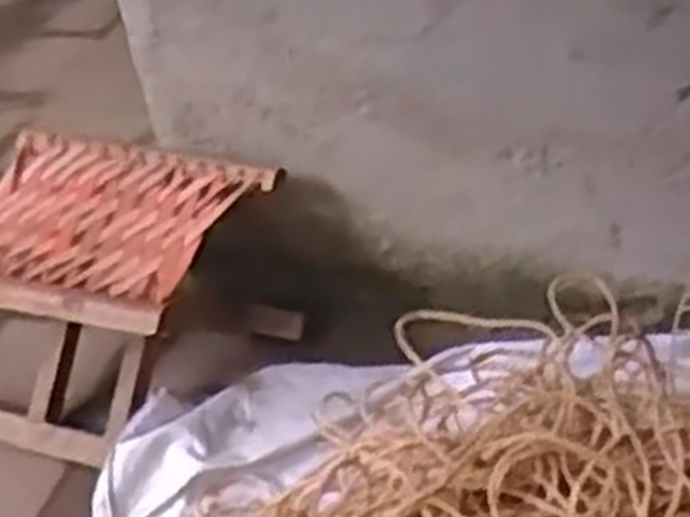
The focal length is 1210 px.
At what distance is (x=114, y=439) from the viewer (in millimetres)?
1267

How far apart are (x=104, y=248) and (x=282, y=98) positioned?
9.71 inches

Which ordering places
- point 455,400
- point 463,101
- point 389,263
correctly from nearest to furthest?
point 455,400
point 463,101
point 389,263

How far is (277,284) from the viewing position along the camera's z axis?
1.452 m

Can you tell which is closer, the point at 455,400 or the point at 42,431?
the point at 455,400

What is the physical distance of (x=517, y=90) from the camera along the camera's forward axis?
3.920 feet

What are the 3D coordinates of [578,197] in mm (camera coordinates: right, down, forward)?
(244, -63, 1251)

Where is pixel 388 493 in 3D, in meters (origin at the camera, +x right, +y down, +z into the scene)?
(0.038, 0.204, 1.054)

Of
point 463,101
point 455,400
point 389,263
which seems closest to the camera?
point 455,400

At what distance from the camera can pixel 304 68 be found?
125.9 centimetres

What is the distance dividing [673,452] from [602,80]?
1.201ft

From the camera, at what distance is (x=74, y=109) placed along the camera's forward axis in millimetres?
1901

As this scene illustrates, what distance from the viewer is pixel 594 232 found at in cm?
128.4

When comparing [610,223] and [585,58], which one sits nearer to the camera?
[585,58]

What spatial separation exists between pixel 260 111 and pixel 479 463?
46.8 centimetres

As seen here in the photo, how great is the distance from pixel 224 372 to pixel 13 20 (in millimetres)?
1101

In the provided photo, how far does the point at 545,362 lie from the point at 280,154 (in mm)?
405

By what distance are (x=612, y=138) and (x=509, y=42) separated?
144 mm

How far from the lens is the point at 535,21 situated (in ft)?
3.707

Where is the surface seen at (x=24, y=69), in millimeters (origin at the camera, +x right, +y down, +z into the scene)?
(-533, -315, 2048)

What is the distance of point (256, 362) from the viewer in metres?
1.409

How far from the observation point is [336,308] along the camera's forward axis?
4.783 feet
